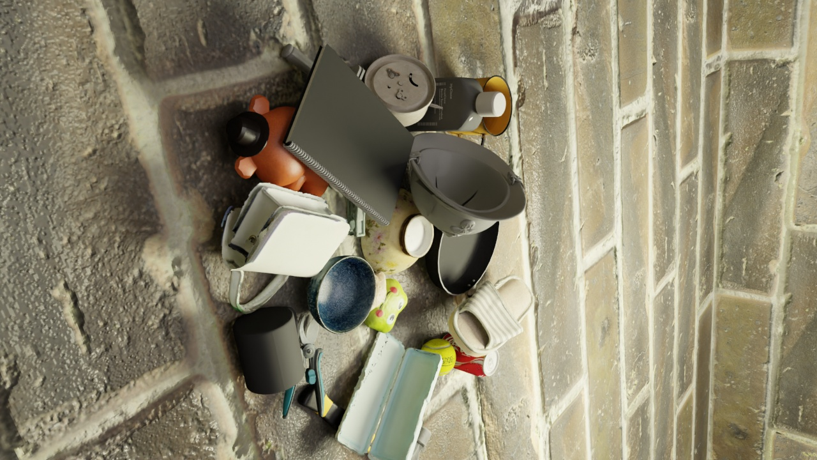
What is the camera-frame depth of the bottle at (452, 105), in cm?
90.9
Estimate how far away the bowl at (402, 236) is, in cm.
95.1
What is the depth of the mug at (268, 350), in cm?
78.3
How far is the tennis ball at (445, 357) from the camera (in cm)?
106.0
